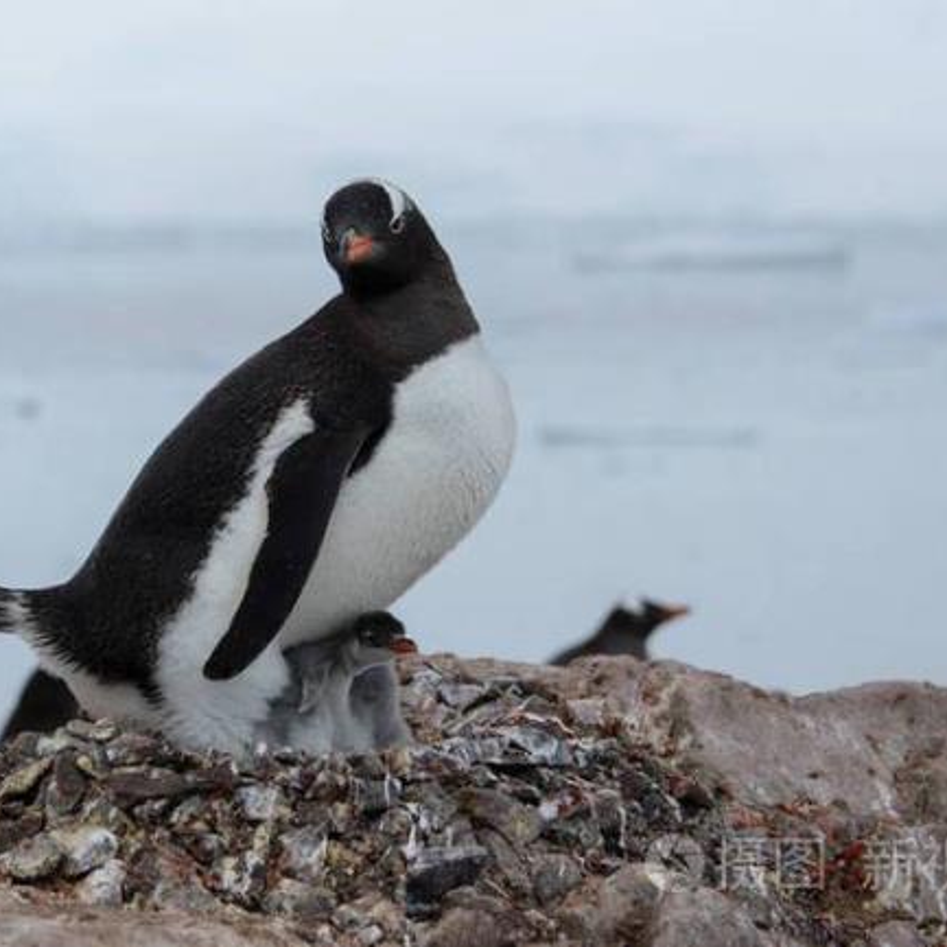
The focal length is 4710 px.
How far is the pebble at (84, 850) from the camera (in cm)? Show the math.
Opposite edges: (51, 837), (118, 838)
Actual size: about 7.5 cm
Size in pixels = sqrt((118 - 51)^2 + (838 - 837)^2) = 67 px
Distance = focal length * actual size / size in pixels = 4710 * 7.5 / 67 = 527.2 cm
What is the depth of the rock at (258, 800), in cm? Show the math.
Opposite edges: (235, 797), (281, 797)
Actual size: about 5.4 cm
Size in pixels = 281 - 235 = 46 px
Distance = focal length * actual size / size in pixels = 4710 * 5.4 / 46 = 552.9 cm
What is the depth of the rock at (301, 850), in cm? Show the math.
Opposite edges: (307, 825), (307, 881)
Actual size: about 6.4 cm
Size in pixels = 881 - 825 = 56 px
Distance = focal length * actual size / size in pixels = 4710 * 6.4 / 56 = 538.3 cm
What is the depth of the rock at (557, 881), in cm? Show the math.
Opposite edges: (531, 878), (582, 878)
Actual size: about 5.9 cm
Size in pixels = 582 - 531 = 51 px
Distance = focal length * actual size / size in pixels = 4710 * 5.9 / 51 = 544.9 cm
